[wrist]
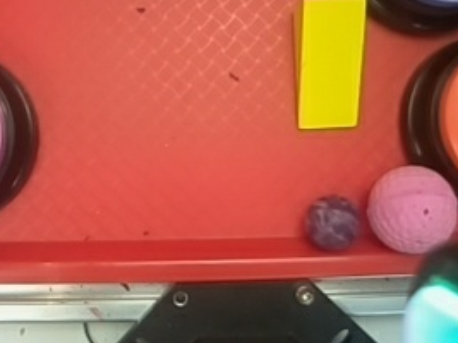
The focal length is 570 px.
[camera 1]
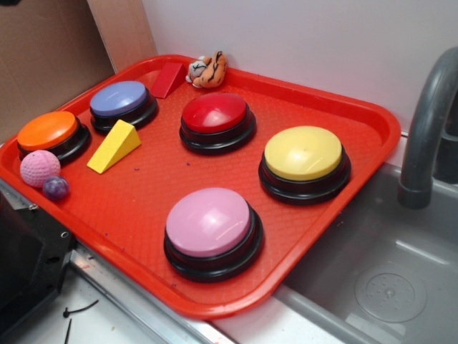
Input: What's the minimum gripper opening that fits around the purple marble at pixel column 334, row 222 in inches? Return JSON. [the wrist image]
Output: {"result_in": 1.0}
